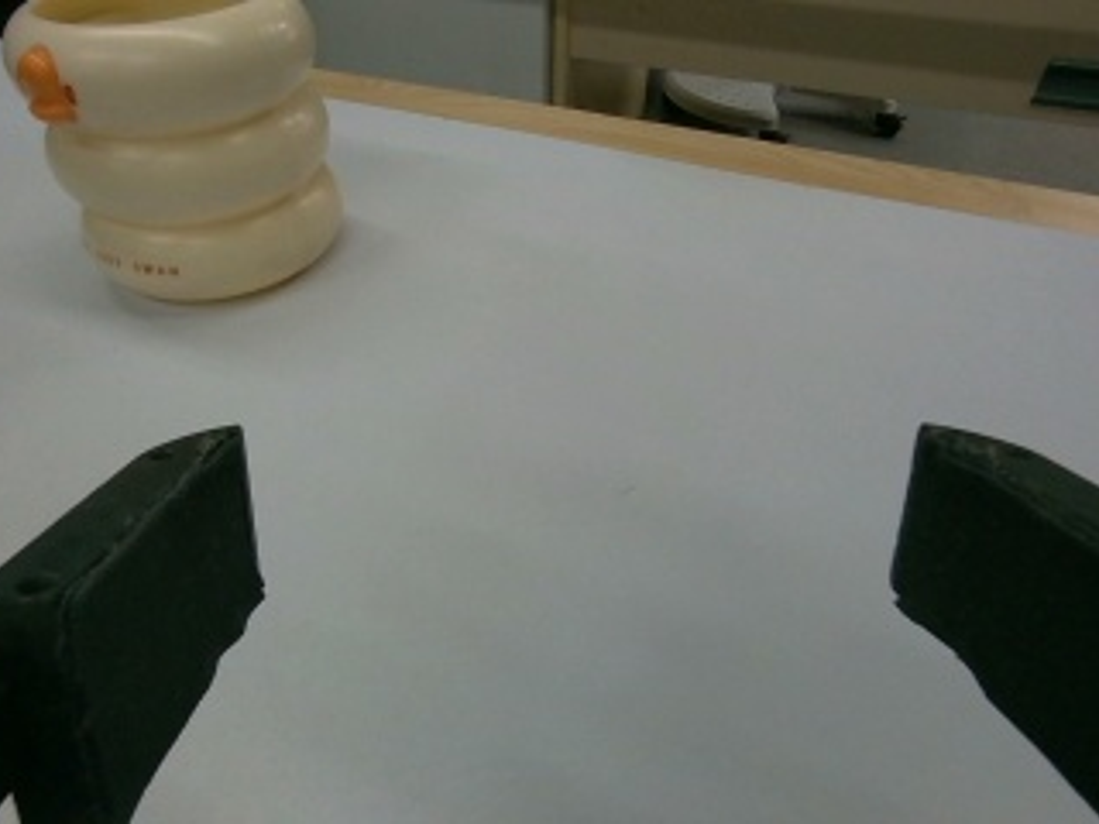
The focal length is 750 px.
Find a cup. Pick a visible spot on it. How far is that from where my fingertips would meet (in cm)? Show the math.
Where the fingertips would meet: pixel (568, 455), depth ≈ 11.2 cm
Cup: pixel (187, 145), depth ≈ 24.8 cm
Forward = object depth - fingertip depth = 24.8 - 11.2 = 13.6 cm
Right of the fingertips ≈ -11.6 cm
Down from the fingertips ≈ -9.5 cm
Total distance = sqrt(forward^2 + right^2 + down^2) = sqrt(13.6^2 + (-11.6)^2 + (-9.5)^2) = 20.2 cm
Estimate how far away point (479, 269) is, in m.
0.304
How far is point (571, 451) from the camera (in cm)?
22.6
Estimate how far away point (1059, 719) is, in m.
0.074
